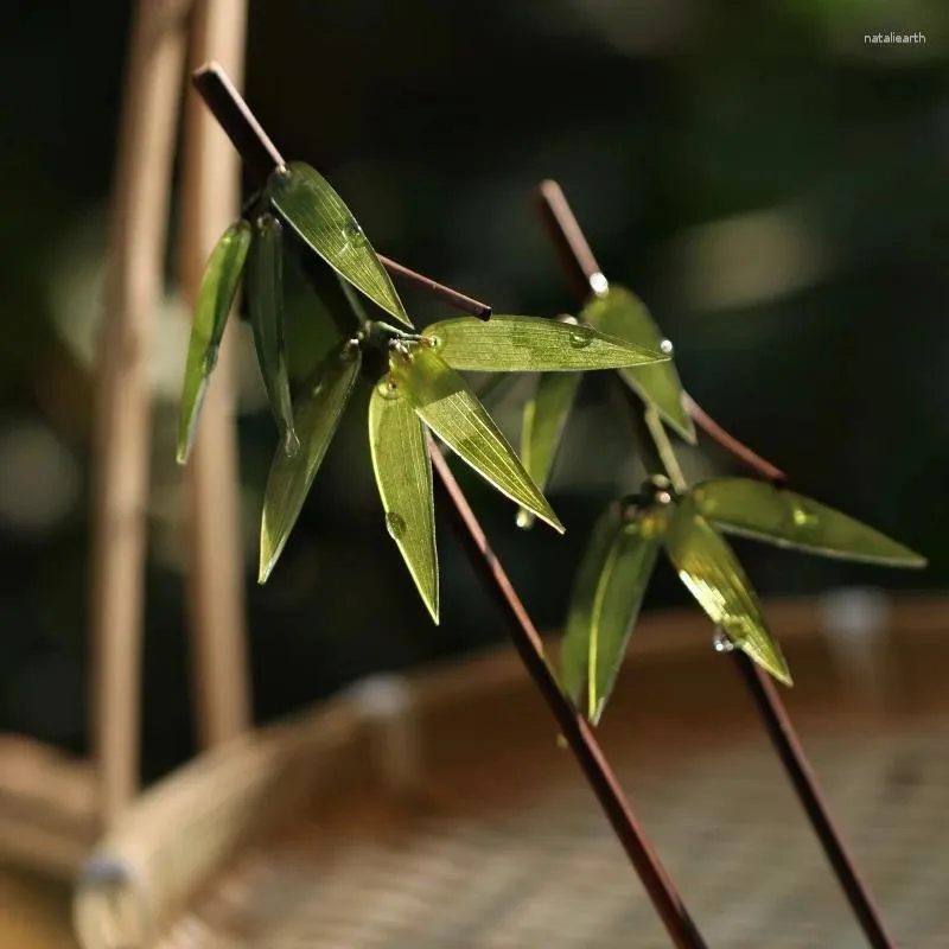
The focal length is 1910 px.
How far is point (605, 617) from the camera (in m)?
0.256
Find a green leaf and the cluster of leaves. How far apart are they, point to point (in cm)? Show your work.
Green leaf: at (405, 484), depth: about 23.1 cm
Cluster of leaves: at (381, 363), depth: about 23.5 cm
Gap in the image plane: about 1.5 cm
Depth gap = 23.5 - 23.1 = 0.4 cm
Total distance = sqrt(gap in the image plane^2 + depth gap^2) = sqrt(1.5^2 + 0.4^2) = 1.6 cm
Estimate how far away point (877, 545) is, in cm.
26.3
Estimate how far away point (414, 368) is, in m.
0.232
